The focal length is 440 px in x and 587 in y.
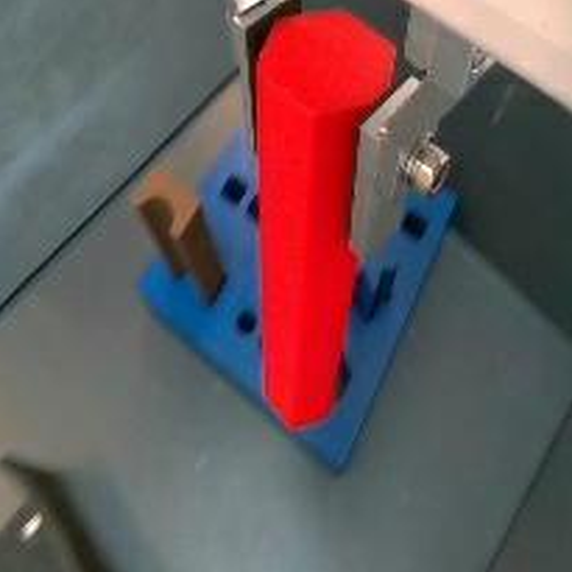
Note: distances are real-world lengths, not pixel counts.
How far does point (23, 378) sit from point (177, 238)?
24.9 centimetres

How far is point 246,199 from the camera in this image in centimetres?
44.2

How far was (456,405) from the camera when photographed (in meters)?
0.416

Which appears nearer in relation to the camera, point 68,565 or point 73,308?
point 68,565

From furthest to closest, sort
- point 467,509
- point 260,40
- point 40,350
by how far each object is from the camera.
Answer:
point 40,350 → point 467,509 → point 260,40

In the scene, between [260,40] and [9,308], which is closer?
[260,40]

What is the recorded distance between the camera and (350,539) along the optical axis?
38.7cm

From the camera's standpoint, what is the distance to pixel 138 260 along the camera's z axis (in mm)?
485

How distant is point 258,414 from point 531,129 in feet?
1.028

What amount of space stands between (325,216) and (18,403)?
1.416 ft

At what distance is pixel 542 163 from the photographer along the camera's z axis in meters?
0.367

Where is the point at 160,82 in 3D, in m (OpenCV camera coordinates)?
(-0.150, -0.184, 0.518)

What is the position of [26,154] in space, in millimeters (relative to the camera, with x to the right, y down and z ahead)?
(-277, -105, 466)

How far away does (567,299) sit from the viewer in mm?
406

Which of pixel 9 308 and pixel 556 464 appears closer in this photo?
pixel 556 464

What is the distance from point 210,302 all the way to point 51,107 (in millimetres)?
250

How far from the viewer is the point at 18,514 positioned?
1.328 ft

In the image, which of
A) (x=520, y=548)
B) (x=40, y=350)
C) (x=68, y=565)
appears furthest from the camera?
(x=40, y=350)

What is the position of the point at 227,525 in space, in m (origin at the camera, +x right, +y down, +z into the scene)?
(-0.052, 0.161, 0.398)

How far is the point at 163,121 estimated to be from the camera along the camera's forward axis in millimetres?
525

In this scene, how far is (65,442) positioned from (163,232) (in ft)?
0.638

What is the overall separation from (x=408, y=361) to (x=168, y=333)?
246 millimetres

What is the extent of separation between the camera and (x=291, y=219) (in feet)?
0.451
